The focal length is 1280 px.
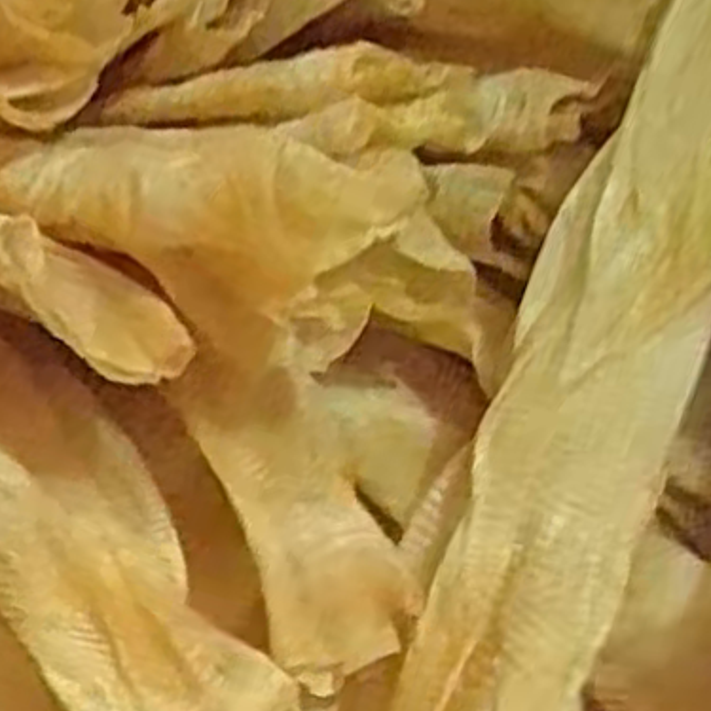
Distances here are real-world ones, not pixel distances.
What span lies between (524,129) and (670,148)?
0.055 m

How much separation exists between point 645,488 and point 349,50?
0.588ft

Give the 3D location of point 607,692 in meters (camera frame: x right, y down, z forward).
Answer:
(0.083, 0.111, 0.412)

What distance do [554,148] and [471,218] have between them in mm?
44

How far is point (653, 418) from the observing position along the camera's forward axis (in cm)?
42.1

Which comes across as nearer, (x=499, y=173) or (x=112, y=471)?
(x=112, y=471)

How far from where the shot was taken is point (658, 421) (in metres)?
0.421

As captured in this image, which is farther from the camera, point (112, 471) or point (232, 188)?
point (112, 471)

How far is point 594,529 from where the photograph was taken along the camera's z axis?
0.400 metres

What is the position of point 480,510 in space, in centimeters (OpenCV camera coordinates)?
(4.1, 5.0, 41.1)

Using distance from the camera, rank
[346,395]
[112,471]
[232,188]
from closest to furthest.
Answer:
[232,188]
[112,471]
[346,395]

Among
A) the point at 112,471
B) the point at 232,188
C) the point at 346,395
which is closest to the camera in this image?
the point at 232,188

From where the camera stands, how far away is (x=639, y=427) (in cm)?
41.9

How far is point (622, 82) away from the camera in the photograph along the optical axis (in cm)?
49.4

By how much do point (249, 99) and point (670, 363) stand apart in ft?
0.567

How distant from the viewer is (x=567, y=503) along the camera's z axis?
0.407 m

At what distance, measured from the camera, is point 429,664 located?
387 mm

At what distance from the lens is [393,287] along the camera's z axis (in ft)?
1.438

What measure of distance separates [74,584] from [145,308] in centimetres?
8.7

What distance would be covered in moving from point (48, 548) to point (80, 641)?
0.033 m

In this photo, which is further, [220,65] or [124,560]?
[220,65]

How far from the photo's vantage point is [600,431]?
1.372 feet

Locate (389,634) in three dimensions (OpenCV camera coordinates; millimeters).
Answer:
(11, 88, 398)
